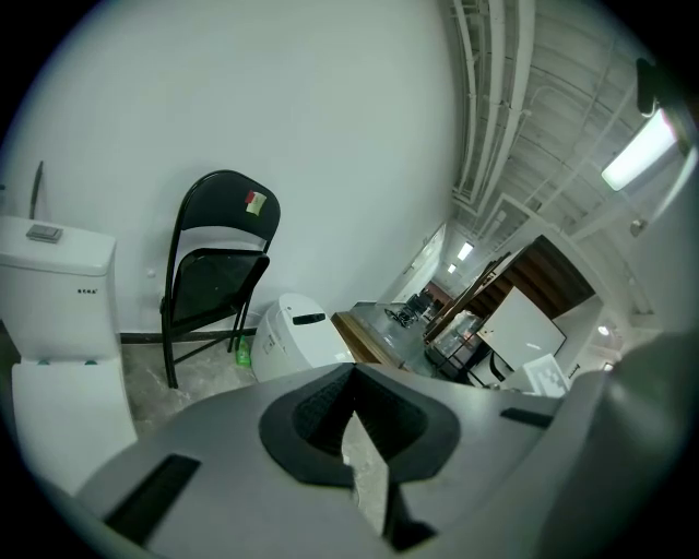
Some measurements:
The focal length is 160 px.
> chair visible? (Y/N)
Y
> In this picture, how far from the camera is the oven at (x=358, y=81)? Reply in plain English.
I can't find the oven in this picture.
